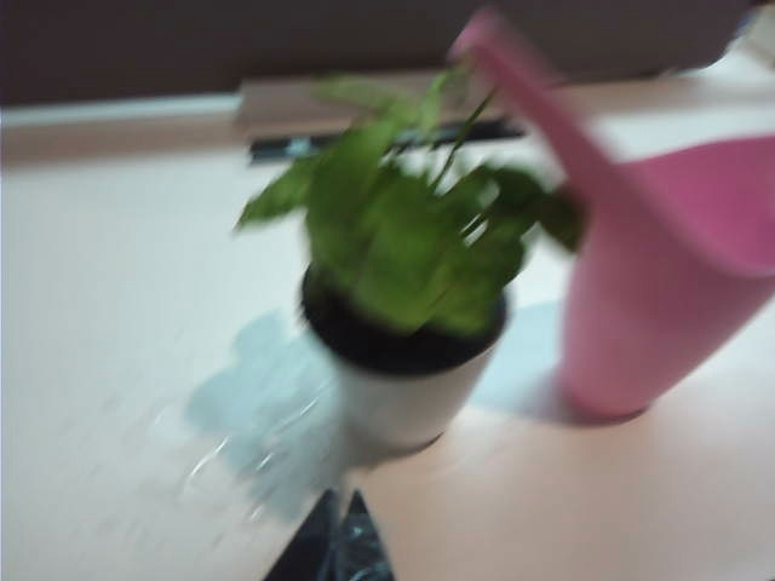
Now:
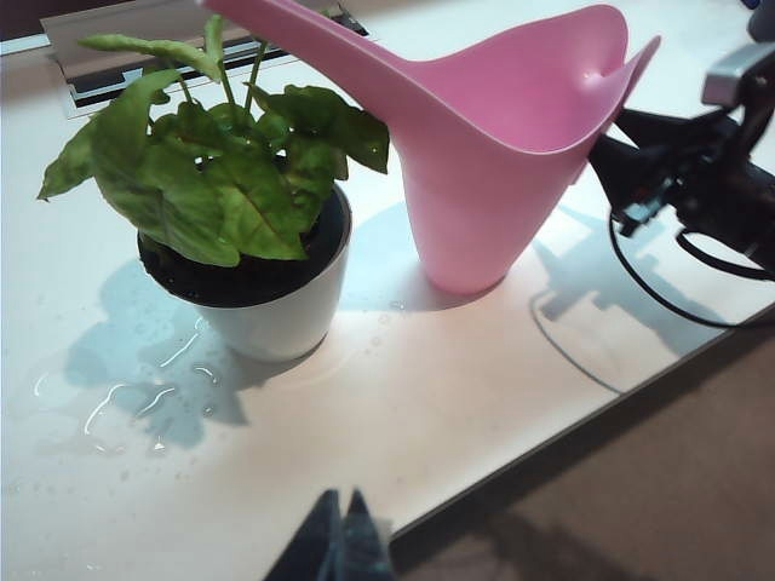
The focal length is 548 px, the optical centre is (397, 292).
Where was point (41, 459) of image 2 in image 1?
[142, 497]
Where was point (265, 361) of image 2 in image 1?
[380, 444]
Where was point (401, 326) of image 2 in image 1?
[528, 436]
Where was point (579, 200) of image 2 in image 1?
[739, 338]
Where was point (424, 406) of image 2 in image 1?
[549, 535]
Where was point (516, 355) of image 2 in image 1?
[661, 499]
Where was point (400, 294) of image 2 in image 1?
[532, 401]
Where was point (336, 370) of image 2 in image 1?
[453, 471]
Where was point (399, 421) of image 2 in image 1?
[518, 547]
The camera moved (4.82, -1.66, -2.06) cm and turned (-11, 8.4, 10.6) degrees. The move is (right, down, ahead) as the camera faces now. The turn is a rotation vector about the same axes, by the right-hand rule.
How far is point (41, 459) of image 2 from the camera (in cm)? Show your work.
In image 1: (142, 497)
Lens distortion: small
With the camera's turn undone = (142, 497) rotated by (11, -8.4, -10.6) degrees = (91, 445)
Disparity in x = 91 - 41 = 50 px
Pixels from centre = 91 - 397 = -306 px
Depth = (focal length * move right - pixels from centre * move ahead) / disparity = (548 * 4.82 - (-306) * (-2.06)) / 50 = (2641.36 - 630.36) / 50 = 2011 / 50 = 40.2 cm
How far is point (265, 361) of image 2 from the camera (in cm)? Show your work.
In image 1: (380, 444)
Lens distortion: small
With the camera's turn undone = (380, 444) rotated by (11, -8.4, -10.6) degrees = (319, 345)
Disparity in x = 319 - 265 = 54 px
Pixels from centre = 319 - 397 = -78 px
Depth = (focal length * move right - pixels from centre * move ahead) / disparity = (548 * 4.82 - (-78) * (-2.06)) / 54 = (2641.36 - 160.68) / 54 = 2480.68 / 54 = 45.9 cm
